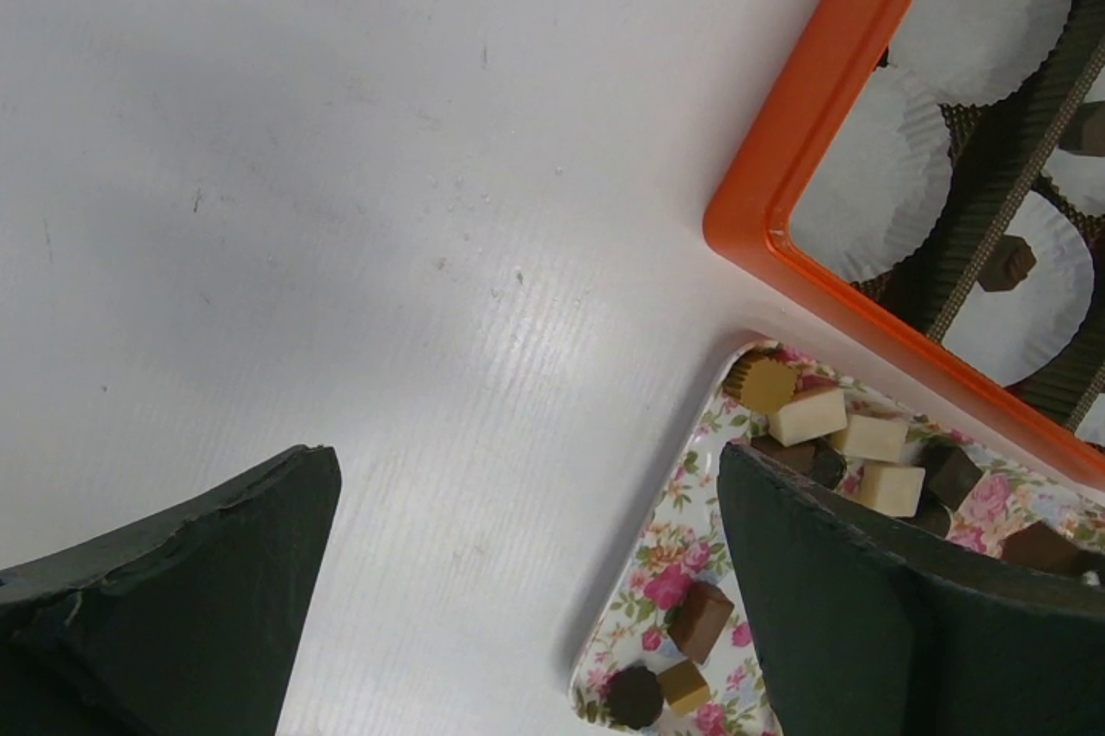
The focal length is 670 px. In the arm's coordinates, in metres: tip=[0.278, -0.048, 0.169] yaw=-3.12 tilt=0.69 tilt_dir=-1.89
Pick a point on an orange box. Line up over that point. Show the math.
Orange box: at (789, 131)
Where the gripper would land: (434, 339)
Gap right in the picture ≈ 0.144 m
Gap up in the picture ≈ 0.087 m
Picture right, in the arm's axes = (cos(yaw), sin(yaw)) = (cos(-3.12), sin(-3.12)) = (-1.000, -0.022)
Picture up, in the arm's axes = (-sin(yaw), cos(yaw)) = (0.022, -1.000)
Move = gap right × picture right + gap up × picture up = 0.144 × (-1.000, -0.022) + 0.087 × (0.022, -1.000) = (-0.142, -0.090) m
Goal = tip + move = (0.278, -0.048) + (-0.142, -0.090) = (0.136, -0.138) m
Length of the move = √((-0.142)² + (-0.090)²) = 0.168 m
Lined up before the move (within 0.02 m)? 0.168 ≥ 0.02, so no
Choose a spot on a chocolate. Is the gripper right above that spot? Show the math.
Chocolate: at (809, 415)
Where the gripper would land: (434, 339)
Gap right in the picture ≈ 0.176 m
Gap up in the picture ≈ -0.042 m
Picture right, in the arm's axes = (cos(yaw), sin(yaw)) = (cos(-3.12), sin(-3.12)) = (-1.000, -0.022)
Picture up, in the arm's axes = (-sin(yaw), cos(yaw)) = (0.022, -1.000)
Move = gap right × picture right + gap up × picture up = 0.176 × (-1.000, -0.022) + (-0.042) × (0.022, -1.000) = (-0.177, 0.038) m
Goal = tip + move = (0.278, -0.048) + (-0.177, 0.038) = (0.101, -0.010) m
Length of the move = √((-0.177)² + 0.038²) = 0.181 m
Lined up (within 0.02 m)? 0.181 ≥ 0.02, so no
